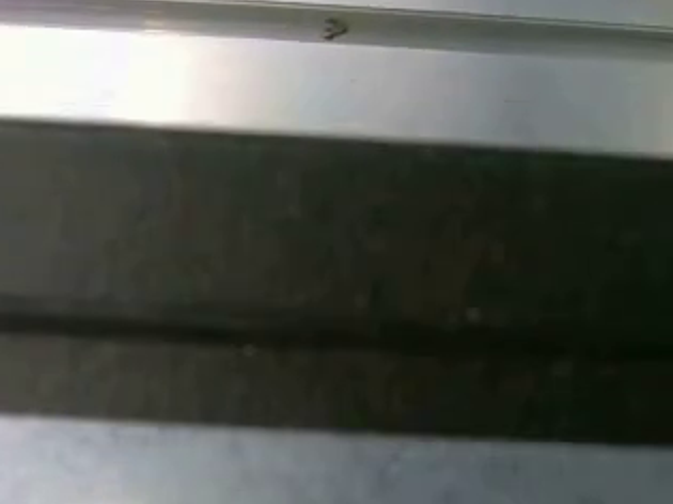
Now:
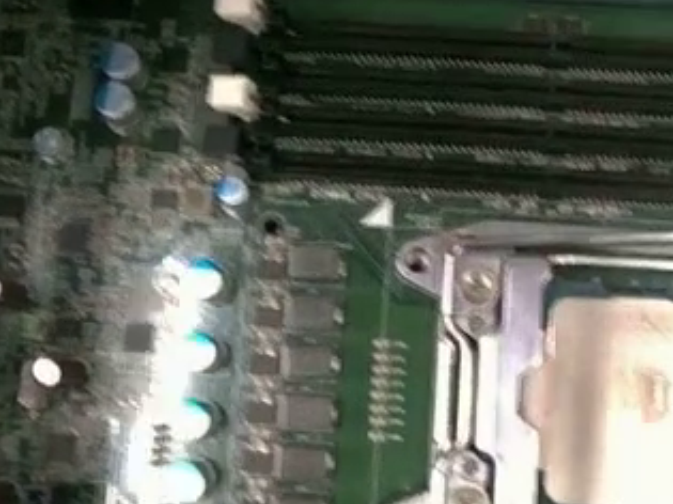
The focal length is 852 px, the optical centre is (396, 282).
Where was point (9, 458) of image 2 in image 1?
out of view
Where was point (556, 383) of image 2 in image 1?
out of view
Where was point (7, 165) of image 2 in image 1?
out of view
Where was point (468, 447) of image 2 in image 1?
out of view
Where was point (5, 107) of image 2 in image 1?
out of view
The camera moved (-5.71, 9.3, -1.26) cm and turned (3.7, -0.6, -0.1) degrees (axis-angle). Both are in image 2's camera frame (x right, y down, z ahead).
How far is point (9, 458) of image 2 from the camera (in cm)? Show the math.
In image 1: out of view, so can't triangulate
Estimated depth ~ 17.6 cm
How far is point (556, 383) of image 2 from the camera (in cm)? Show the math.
In image 1: out of view, so can't triangulate
Estimated depth ~ 17.4 cm
